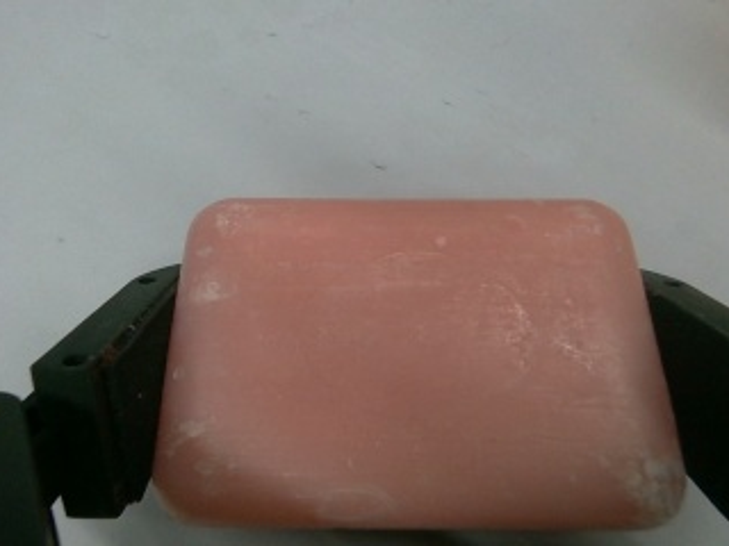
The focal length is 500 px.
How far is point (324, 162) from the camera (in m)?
0.122
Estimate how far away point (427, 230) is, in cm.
7.8
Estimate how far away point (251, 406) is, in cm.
6.9
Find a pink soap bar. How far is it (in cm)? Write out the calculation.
Location: (415, 381)
Opposite edges: (169, 364), (659, 364)
Size in pixels = 659 - 169 = 490 px
Actual size ~ 7.2 cm
Depth = focal length * actual size / size in pixels = 500 * 7.2 / 490 = 7.3 cm
